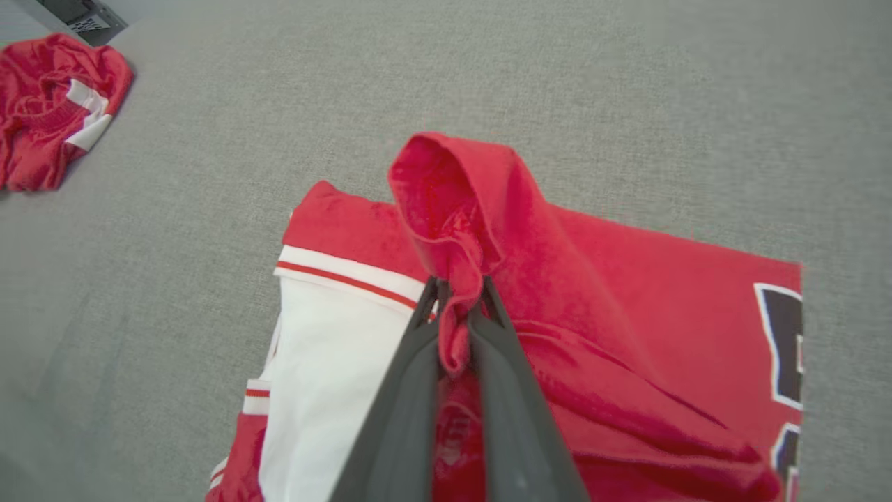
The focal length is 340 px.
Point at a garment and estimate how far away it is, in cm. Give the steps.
Position in the image: (655, 314)
Edges: (282, 316), (800, 318)
Span in pixels = √((800 - 282)² + (318 - 316)²) = 518 px
Actual span ≈ 25.1 cm
Distance from the camera = focal length · actual span / span in pixels = 340 · 25.1 / 518 = 16.5 cm
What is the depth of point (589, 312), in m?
0.131
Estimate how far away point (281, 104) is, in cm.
26.9
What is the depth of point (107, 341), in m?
0.233
